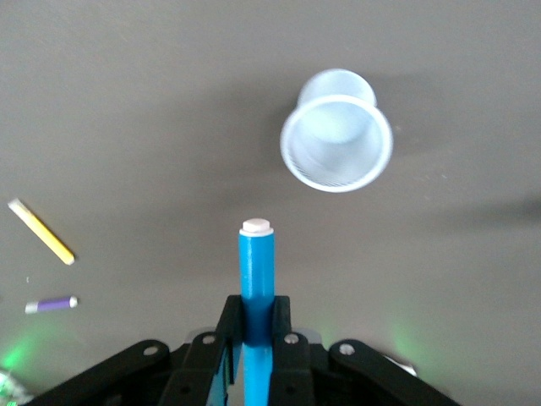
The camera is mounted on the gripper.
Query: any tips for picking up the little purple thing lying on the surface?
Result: grip it gently across the middle of its barrel so it doesn't roll away.
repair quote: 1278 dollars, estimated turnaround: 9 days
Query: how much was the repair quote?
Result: the repair quote was 1278 dollars.
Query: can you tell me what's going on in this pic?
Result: a black gripper at the bottom is around a blue marker-like stick with a white end, over a plain grey surface. a whitish plastic cup sits further up, and a yellow stick and a shorter purple one lie off to the left. there are also some green glows near the bottom.
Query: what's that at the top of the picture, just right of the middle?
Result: it's a clear or whitish plastic cup that's tipped so its open end faces the camera.
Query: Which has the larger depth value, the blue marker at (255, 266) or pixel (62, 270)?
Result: Pixel (62, 270).
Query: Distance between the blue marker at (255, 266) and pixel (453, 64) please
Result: 11.7 inches.
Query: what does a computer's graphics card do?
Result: it processes and renders the images that get shown on your screen.
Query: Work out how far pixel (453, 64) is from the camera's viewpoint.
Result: 12.4 inches.
